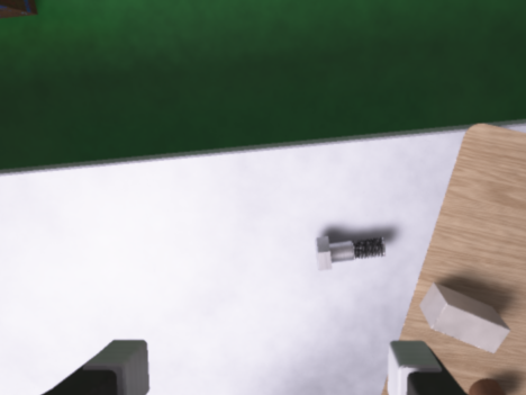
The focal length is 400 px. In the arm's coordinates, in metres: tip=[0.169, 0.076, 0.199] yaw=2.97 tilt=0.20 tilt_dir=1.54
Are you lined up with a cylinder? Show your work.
Cylinder: pixel (488, 393)
Where the gripper would land: (293, 165)
Gap right in the picture ≈ 0.208 m
Gap up in the picture ≈ -0.249 m
Picture right, in the arm's axes = (cos(yaw), sin(yaw)) = (cos(2.97), sin(2.97)) = (-0.985, 0.171)
Picture up, in the arm's axes = (-sin(yaw), cos(yaw)) = (-0.171, -0.985)
Move = gap right × picture right + gap up × picture up = 0.208 × (-0.985, 0.171) + (-0.249) × (-0.171, -0.985) = (-0.162, 0.281) m
Goal = tip + move = (0.169, 0.076) + (-0.162, 0.281) = (0.007, 0.357) m
Distance to move = √((-0.162)² + 0.281²) = 0.324 m
Lined up (within 0.02 m)? 0.324 ≥ 0.02, so no
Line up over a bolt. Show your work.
Bolt: pixel (346, 251)
Where the gripper would land: (293, 165)
Gap right in the picture ≈ 0.050 m
Gap up in the picture ≈ -0.078 m
Picture right, in the arm's axes = (cos(yaw), sin(yaw)) = (cos(2.97), sin(2.97)) = (-0.985, 0.171)
Picture up, in the arm's axes = (-sin(yaw), cos(yaw)) = (-0.171, -0.985)
Move = gap right × picture right + gap up × picture up = 0.050 × (-0.985, 0.171) + (-0.078) × (-0.171, -0.985) = (-0.036, 0.085) m
Goal = tip + move = (0.169, 0.076) + (-0.036, 0.085) = (0.133, 0.161) m
Distance to move = √((-0.036)² + 0.085²) = 0.092 m
Lined up before the move (within 0.02 m)? 0.092 ≥ 0.02, so no
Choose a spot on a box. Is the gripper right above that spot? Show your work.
Box: pixel (463, 317)
Where the gripper would land: (293, 165)
Gap right in the picture ≈ 0.161 m
Gap up in the picture ≈ -0.141 m
Picture right, in the arm's axes = (cos(yaw), sin(yaw)) = (cos(2.97), sin(2.97)) = (-0.985, 0.171)
Picture up, in the arm's axes = (-sin(yaw), cos(yaw)) = (-0.171, -0.985)
Move = gap right × picture right + gap up × picture up = 0.161 × (-0.985, 0.171) + (-0.141) × (-0.171, -0.985) = (-0.134, 0.166) m
Goal = tip + move = (0.169, 0.076) + (-0.134, 0.166) = (0.035, 0.242) m
Distance to move = √((-0.134)² + 0.166²) = 0.213 m
Lined up (within 0.02 m)? 0.213 ≥ 0.02, so no
